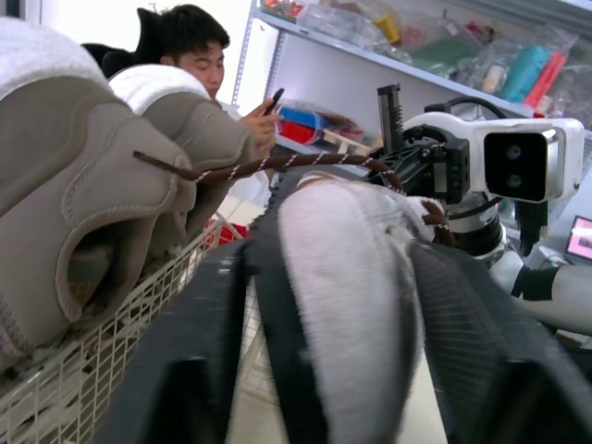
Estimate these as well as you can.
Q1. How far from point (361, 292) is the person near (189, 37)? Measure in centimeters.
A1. around 104.2 centimetres

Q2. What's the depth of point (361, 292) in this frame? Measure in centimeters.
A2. around 7.4 centimetres

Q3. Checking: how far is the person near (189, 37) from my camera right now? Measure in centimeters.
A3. around 94.0 centimetres

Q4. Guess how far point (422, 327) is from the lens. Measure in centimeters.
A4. around 8.0 centimetres

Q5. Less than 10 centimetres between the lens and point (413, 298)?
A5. yes

